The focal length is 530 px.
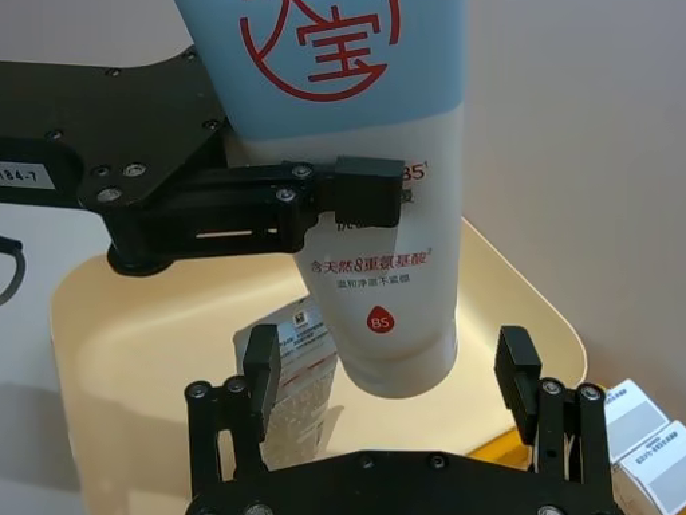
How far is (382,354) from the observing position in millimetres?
200

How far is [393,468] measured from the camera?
12.0cm

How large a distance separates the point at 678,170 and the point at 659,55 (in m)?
0.069

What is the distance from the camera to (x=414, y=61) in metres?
0.122

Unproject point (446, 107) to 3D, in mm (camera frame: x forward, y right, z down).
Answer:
(133, 27, -38)

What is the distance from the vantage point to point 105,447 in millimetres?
374

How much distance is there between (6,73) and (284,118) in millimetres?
113

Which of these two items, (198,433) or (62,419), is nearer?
(198,433)

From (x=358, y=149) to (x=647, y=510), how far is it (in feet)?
0.916

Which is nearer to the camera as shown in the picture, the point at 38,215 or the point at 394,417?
the point at 394,417

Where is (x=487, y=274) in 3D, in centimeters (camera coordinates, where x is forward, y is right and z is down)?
(47.4, 13.0, 1.5)

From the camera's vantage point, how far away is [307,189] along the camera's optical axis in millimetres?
137

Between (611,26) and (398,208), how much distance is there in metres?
0.271

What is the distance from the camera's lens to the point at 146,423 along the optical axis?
1.292 ft

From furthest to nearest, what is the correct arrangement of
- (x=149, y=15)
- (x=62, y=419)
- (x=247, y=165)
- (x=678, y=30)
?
1. (x=149, y=15)
2. (x=62, y=419)
3. (x=678, y=30)
4. (x=247, y=165)

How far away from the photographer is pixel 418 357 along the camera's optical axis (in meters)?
0.206

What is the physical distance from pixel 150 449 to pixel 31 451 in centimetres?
7.8

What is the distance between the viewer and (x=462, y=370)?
1.518 ft

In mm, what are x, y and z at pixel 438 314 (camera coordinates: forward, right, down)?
(189, 34, 20)

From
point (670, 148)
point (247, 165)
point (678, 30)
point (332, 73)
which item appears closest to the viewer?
point (332, 73)

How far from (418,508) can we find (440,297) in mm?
83

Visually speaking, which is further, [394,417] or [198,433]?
[394,417]

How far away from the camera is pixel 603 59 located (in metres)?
0.330
